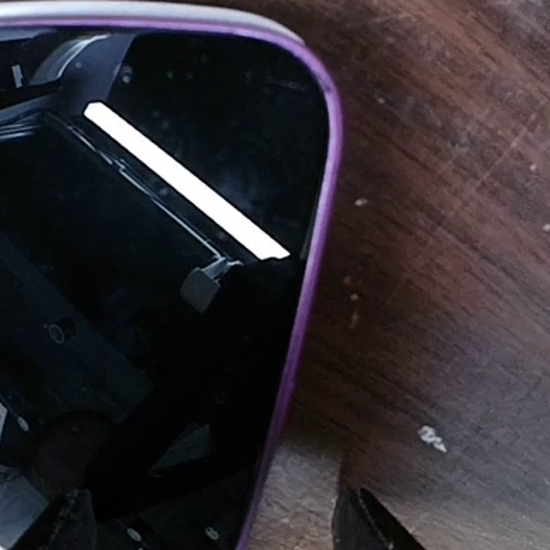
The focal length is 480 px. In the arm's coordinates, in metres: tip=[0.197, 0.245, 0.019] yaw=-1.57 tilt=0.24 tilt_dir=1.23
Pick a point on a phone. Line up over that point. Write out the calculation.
Phone: pixel (122, 165)
Spot straight below the gripper: (223, 500)
Gap right in the image ≈ -0.017 m
Gap up in the image ≈ 0.071 m
Image right, in the arm's axes = (cos(yaw), sin(yaw)) = (cos(-1.57), sin(-1.57)) = (0.001, -1.000)
Image up, in the arm's axes = (-sin(yaw), cos(yaw)) = (1.000, 0.001)
Move = gap right × image right + gap up × image up = -0.017 × (0.001, -1.000) + 0.071 × (1.000, 0.001) = (0.071, 0.017) m
Target = tip + move = (0.197, 0.245) + (0.071, 0.017) = (0.268, 0.262) m
Length of the move = √(0.071² + 0.017²) = 0.073 m
Lined up before moving (within 0.02 m)? 0.073 ≥ 0.02, so no
